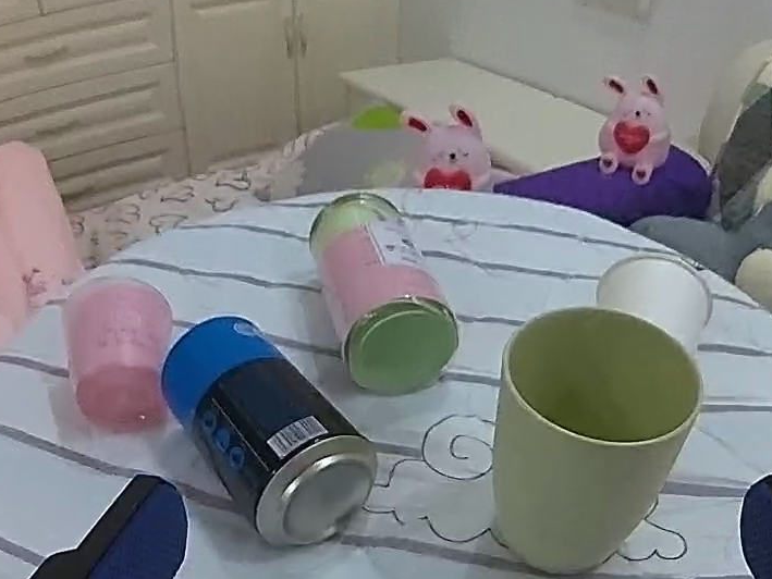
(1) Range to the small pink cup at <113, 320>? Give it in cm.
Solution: 32.9 cm
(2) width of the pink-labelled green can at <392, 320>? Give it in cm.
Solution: 6.1 cm
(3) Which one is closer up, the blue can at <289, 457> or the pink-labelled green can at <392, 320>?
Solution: The blue can
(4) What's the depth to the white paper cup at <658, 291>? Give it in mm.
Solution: 366 mm
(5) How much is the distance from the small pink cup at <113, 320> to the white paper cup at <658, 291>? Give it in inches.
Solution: 11.9 in
